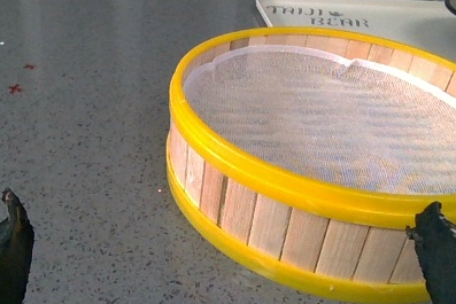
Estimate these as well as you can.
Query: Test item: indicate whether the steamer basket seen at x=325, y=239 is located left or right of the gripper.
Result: right
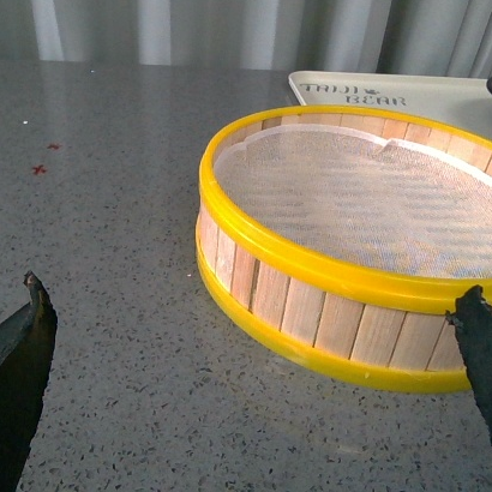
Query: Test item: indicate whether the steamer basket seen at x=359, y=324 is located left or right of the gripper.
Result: right
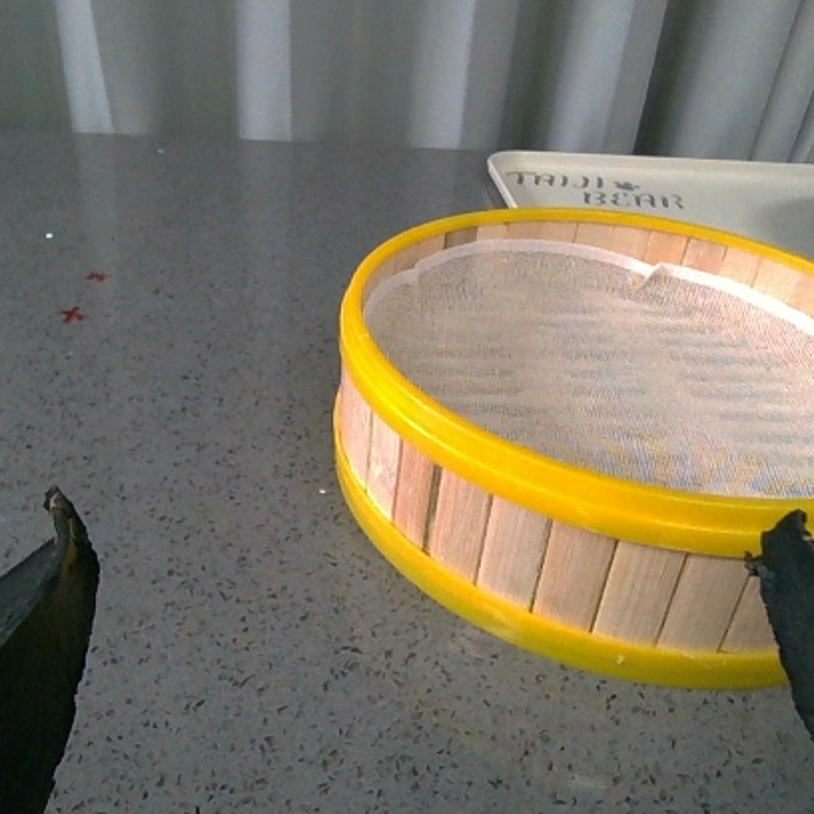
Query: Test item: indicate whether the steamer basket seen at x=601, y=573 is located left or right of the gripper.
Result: right
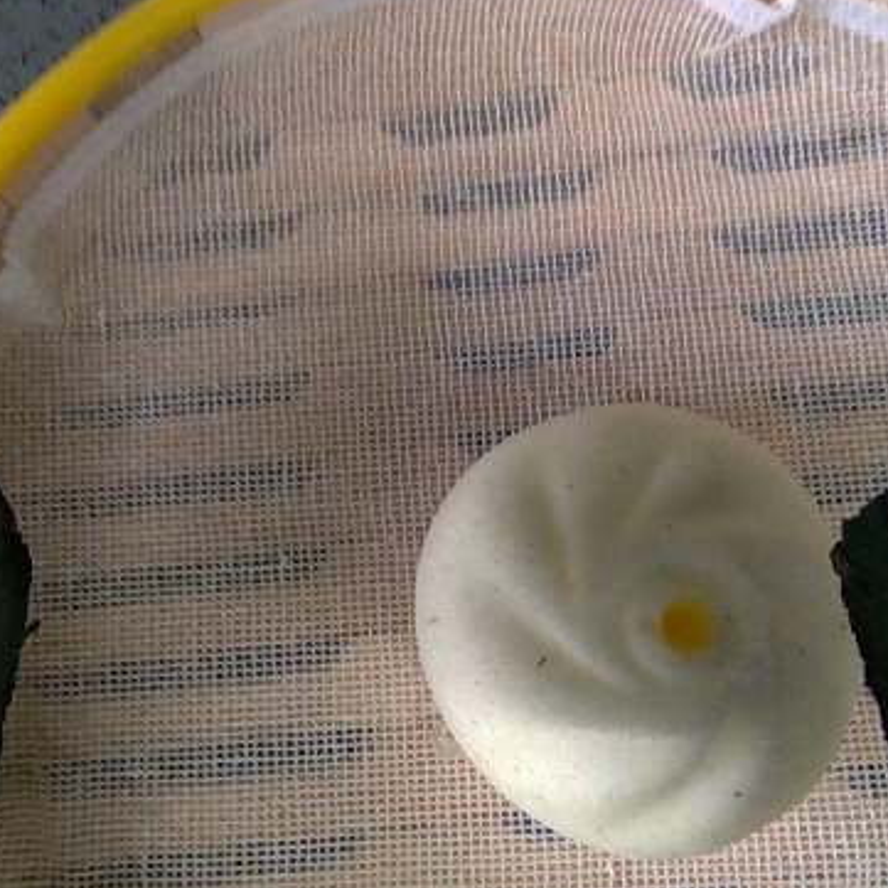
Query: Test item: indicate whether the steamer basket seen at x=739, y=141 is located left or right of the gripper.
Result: right
